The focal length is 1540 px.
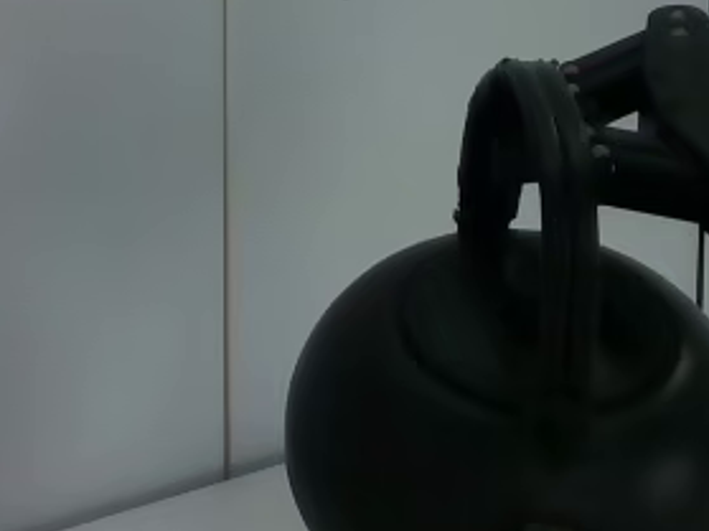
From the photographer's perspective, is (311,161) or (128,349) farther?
(311,161)

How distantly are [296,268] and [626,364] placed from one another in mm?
341

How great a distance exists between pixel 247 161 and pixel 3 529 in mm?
189

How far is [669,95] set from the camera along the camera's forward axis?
407 mm

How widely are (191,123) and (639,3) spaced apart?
0.347 meters

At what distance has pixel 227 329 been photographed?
2.234 feet

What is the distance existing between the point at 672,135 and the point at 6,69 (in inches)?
10.81

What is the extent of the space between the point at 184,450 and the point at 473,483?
0.319 meters

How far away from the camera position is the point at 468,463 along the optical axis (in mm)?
371

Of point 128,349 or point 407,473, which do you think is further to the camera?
point 128,349

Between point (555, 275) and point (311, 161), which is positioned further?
point (311, 161)

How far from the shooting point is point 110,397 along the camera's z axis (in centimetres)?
63.5

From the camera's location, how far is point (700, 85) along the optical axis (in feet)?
1.349

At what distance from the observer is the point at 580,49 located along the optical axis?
0.852 metres

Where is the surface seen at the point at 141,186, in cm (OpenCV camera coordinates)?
(-8.8, -3.2, 63.2)

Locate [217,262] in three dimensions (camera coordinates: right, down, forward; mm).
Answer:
(-60, -1, 670)

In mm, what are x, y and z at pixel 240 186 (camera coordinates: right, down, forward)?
(-50, -35, 674)

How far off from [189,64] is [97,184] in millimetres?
67

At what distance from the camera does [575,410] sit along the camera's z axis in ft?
1.215

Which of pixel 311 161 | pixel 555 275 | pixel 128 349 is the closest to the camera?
pixel 555 275

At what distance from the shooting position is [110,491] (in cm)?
64.2

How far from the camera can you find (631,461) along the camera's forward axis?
36.9 cm

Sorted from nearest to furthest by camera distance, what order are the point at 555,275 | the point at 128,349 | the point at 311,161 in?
the point at 555,275 < the point at 128,349 < the point at 311,161
